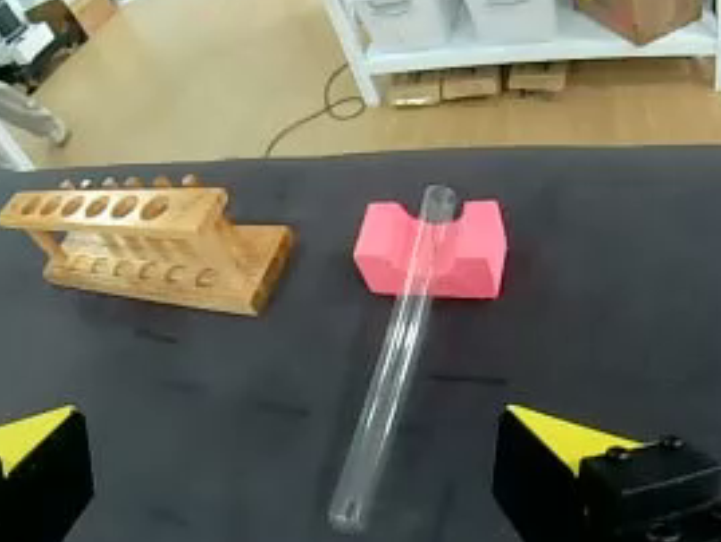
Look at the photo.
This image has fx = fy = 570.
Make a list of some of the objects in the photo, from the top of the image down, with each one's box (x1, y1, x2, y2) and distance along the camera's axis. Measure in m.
1. white metal shelf: [365, 3, 718, 75]; 1.397 m
2. cardboard box: [507, 62, 568, 94]; 1.572 m
3. cardboard box: [442, 67, 501, 102]; 1.671 m
4. cardboard box: [389, 72, 442, 107]; 1.794 m
5. pink block: [354, 201, 507, 298]; 0.293 m

